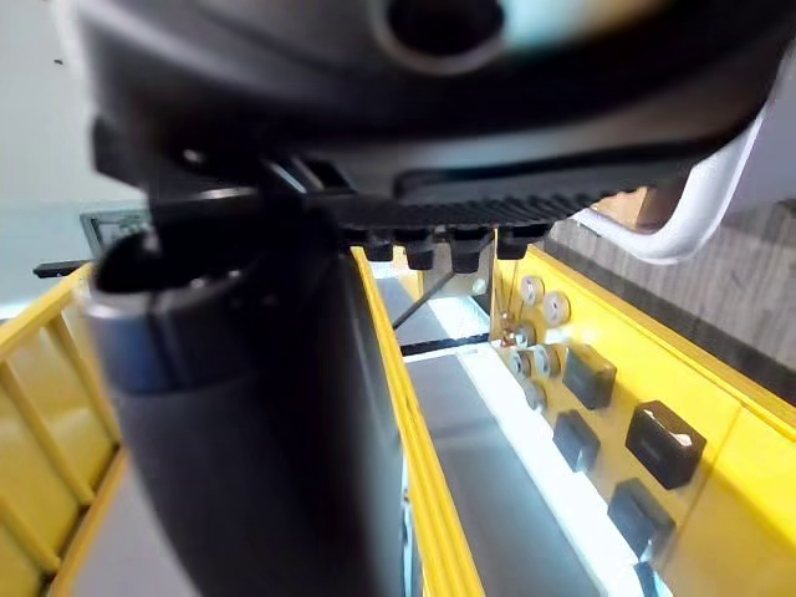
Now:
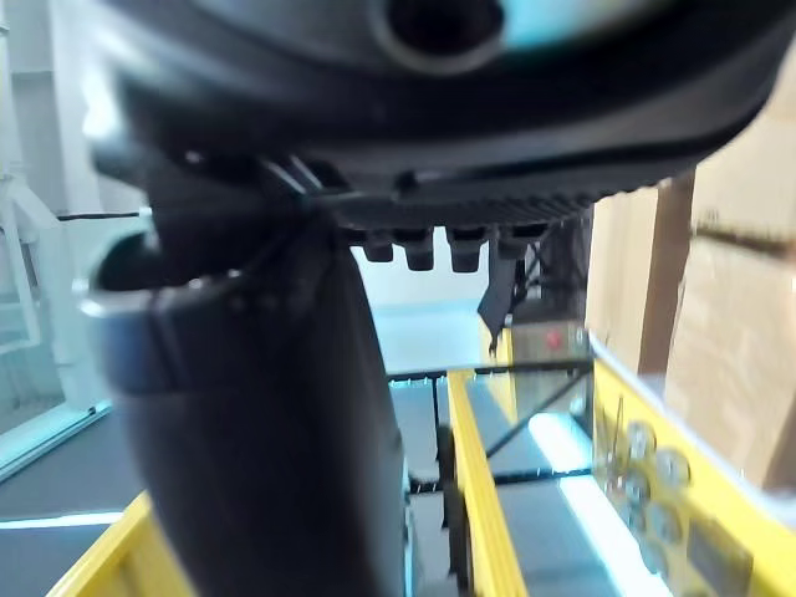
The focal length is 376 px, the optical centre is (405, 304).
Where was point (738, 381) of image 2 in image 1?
hidden
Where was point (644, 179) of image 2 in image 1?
on the gripper
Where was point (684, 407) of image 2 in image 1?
hidden
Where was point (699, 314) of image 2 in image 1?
hidden
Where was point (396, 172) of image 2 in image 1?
on the gripper
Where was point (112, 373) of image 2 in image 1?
on the gripper
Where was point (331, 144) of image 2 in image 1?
on the gripper
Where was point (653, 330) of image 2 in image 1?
hidden
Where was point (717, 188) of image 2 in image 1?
out of view
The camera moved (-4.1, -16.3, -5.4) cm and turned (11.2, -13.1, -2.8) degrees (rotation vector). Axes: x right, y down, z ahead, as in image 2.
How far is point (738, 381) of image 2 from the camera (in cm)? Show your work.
Same point in image 1: hidden, so can't triangulate
Depth ~ 32.9 cm
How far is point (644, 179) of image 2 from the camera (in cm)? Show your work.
Same point in image 1: it moves with the camera, so can't triangulate
Depth ~ 6.0 cm
